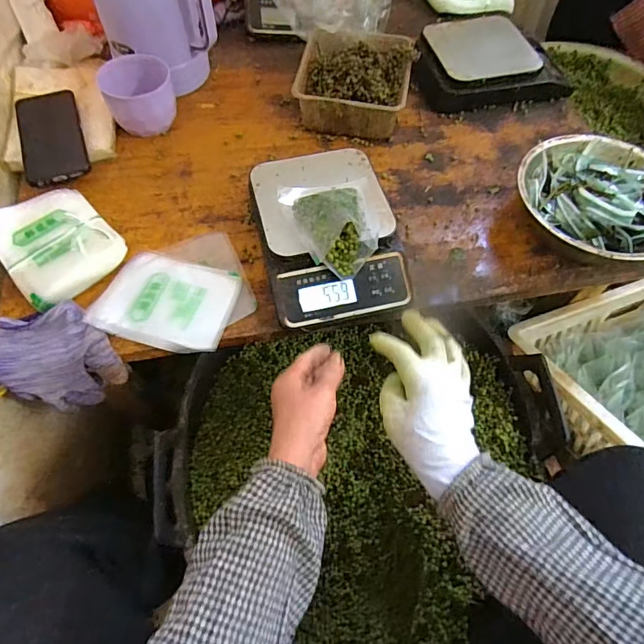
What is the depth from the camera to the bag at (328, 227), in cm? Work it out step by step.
Edge pixels: (298, 188), (350, 278)
True size across the line of sight ≈ 11.0 cm
Size in the image = √((350 - 298)² + (278 - 188)²) = 104 px
Focal length ≈ 450 px
Depth = focal length × true size / size in the image = 450 × 11.0 / 104 = 47.6 cm
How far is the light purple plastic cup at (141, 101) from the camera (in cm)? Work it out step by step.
Edge pixels: (138, 54), (138, 136)
True size across the line of sight ≈ 11.1 cm
Size in the image = 136 - 54 = 82 px
Depth = focal length × true size / size in the image = 450 × 11.1 / 82 = 60.9 cm
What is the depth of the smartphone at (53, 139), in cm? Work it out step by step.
Edge pixels: (41, 95), (61, 183)
True size across the line of sight ≈ 11.9 cm
Size in the image = √((61 - 41)² + (183 - 95)²) = 90 px
Depth = focal length × true size / size in the image = 450 × 11.9 / 90 = 59.5 cm
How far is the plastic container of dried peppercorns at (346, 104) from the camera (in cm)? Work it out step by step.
Edge pixels: (291, 86), (408, 85)
True size across the line of sight ≈ 16.7 cm
Size in the image = √((408 - 291)² + (86 - 85)²) = 117 px
Depth = focal length × true size / size in the image = 450 × 16.7 / 117 = 64.2 cm
